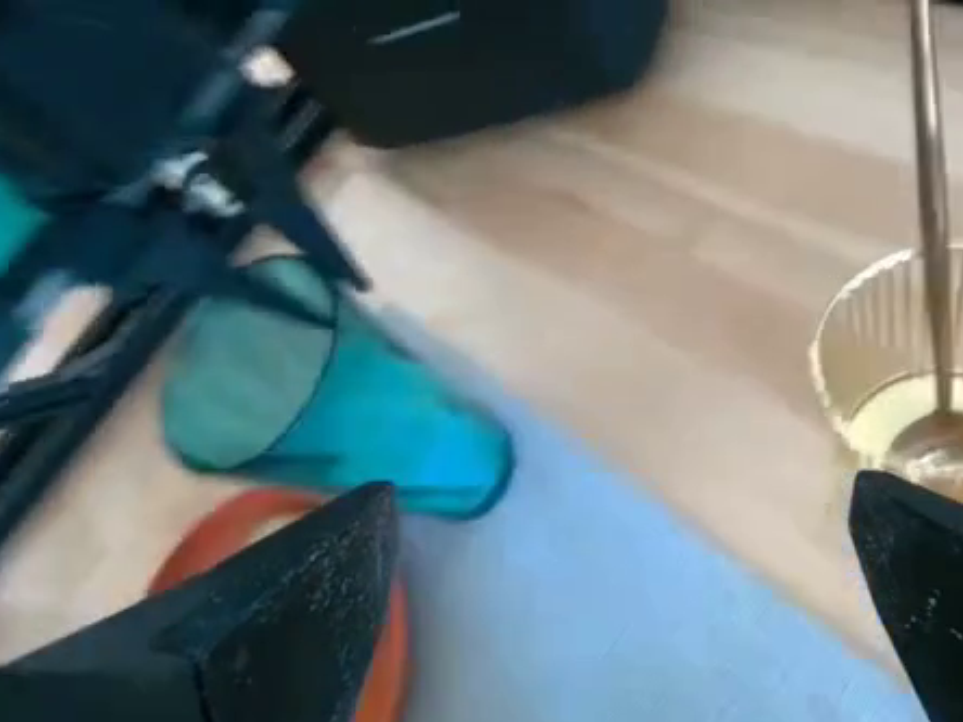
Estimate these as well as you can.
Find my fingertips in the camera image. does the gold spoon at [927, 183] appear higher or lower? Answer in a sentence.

The gold spoon at [927, 183] is higher in the camera image.

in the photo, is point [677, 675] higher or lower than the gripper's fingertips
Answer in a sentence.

Point [677, 675] is lower in the photo.

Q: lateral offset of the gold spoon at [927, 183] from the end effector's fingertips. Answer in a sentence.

The lateral move that lines the hand up with the gold spoon at [927, 183] is 0.094 metres right.

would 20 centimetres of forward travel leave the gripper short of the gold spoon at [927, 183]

no

